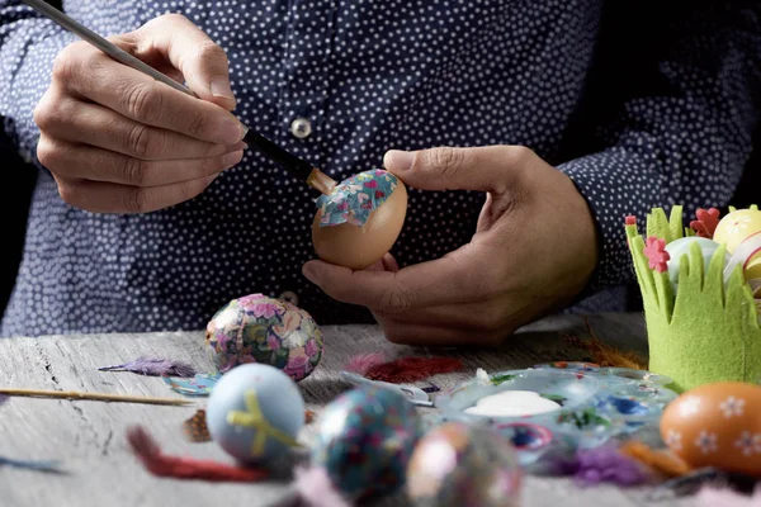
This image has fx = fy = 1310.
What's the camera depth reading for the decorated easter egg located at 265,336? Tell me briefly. It's 68.9 centimetres away.
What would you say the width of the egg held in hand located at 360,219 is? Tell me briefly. About 4.6 centimetres.
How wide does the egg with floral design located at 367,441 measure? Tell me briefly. Around 4.2 centimetres across.
